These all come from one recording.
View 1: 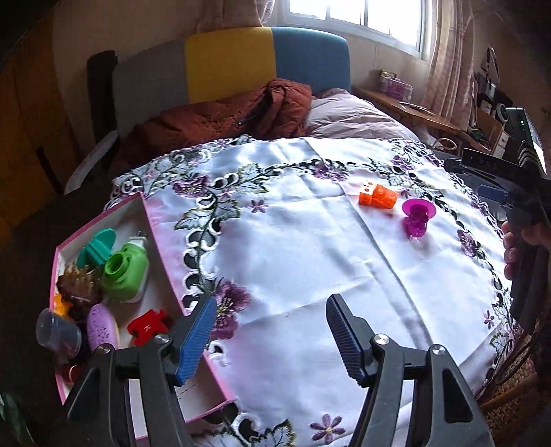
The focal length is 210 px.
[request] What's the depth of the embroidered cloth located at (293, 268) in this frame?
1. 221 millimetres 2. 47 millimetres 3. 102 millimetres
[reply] 1.
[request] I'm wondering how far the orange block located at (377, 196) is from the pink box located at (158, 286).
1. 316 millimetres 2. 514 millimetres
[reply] 1.
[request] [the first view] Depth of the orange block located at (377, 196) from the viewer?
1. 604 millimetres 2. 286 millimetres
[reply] 2.
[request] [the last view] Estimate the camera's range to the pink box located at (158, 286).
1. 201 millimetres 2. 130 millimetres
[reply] 1.
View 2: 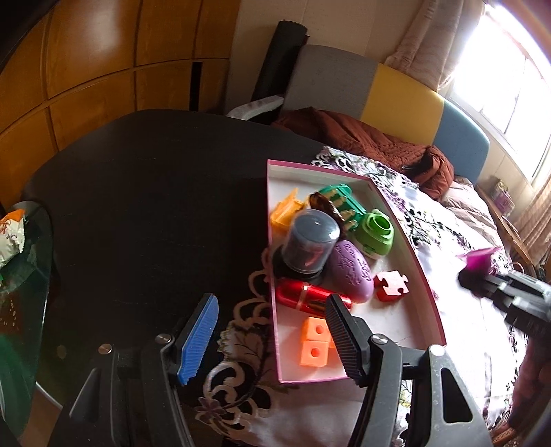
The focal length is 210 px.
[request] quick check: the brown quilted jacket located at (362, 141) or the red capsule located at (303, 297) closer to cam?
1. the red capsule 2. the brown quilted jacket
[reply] 1.
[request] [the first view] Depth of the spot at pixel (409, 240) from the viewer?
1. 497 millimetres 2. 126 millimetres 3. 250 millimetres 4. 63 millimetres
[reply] 3.
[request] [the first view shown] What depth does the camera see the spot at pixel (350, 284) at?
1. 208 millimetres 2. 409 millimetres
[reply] 1.
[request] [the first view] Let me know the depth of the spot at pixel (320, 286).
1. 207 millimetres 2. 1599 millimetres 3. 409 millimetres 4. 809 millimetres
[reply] 1.
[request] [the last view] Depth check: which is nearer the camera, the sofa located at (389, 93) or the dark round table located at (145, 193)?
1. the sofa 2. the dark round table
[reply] 2.
